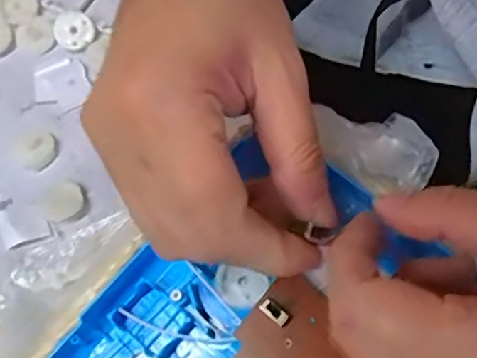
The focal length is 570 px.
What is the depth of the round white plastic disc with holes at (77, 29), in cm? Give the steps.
Edge pixels: (52, 31), (97, 31)
Actual size ~ 2.6 cm
Apparent size = 97 - 52 = 45 px
Depth = focal length * actual size / apparent size = 570 * 2.6 / 45 = 32.9 cm
